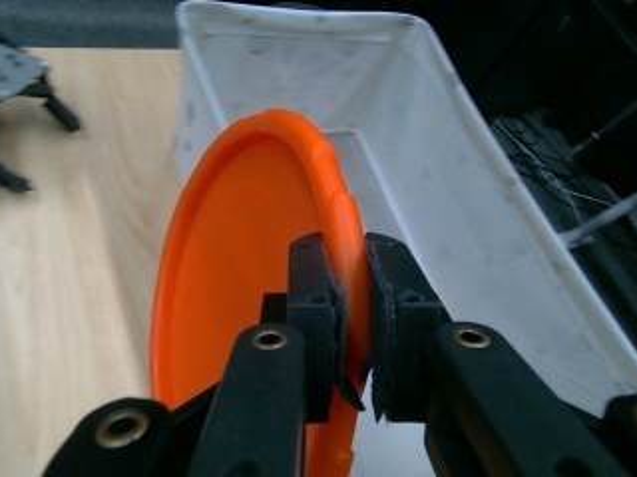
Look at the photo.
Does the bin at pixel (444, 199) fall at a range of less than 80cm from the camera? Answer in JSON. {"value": true}
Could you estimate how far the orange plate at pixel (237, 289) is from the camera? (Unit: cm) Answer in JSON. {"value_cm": 21}
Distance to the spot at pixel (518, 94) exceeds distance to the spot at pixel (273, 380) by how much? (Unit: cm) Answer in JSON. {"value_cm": 181}
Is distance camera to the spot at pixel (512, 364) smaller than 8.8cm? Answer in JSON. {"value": true}
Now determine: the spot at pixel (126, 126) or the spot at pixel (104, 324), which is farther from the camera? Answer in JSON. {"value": "spot at pixel (126, 126)"}
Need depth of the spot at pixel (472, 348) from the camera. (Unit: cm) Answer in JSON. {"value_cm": 7}
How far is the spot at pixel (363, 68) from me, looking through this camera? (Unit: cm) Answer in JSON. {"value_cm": 53}
